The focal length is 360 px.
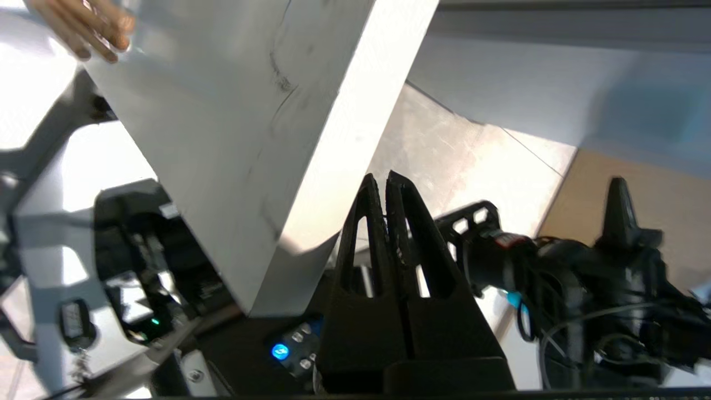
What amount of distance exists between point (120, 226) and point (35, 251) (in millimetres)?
110

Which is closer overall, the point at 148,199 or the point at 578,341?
the point at 578,341

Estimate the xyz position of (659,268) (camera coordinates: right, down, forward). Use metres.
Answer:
(0.321, 0.067, 0.371)

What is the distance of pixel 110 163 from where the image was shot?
0.518 meters

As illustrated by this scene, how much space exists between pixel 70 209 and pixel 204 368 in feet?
1.117

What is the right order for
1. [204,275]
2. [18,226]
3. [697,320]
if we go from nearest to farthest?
1. [697,320]
2. [18,226]
3. [204,275]

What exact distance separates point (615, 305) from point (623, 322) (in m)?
0.018

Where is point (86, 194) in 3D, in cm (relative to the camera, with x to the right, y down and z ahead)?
(-38.3, -1.3, 51.6)

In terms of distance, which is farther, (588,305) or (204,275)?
(204,275)

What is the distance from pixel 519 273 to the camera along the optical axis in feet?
1.511

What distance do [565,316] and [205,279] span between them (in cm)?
64.0

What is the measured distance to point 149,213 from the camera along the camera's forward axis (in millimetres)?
581

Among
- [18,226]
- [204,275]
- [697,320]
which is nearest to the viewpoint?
[697,320]

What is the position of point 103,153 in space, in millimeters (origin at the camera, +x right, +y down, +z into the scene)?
(-353, -72, 509)

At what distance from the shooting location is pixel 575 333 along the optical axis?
1.310 feet

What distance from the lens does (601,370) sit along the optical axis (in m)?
0.397

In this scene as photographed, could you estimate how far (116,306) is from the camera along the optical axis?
2.036 ft

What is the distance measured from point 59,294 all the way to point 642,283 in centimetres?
76.5

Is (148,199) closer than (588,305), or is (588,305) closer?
(588,305)

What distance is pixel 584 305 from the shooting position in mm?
395

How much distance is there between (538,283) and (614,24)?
338 millimetres

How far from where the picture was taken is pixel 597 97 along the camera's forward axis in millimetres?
636

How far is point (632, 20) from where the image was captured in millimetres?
430
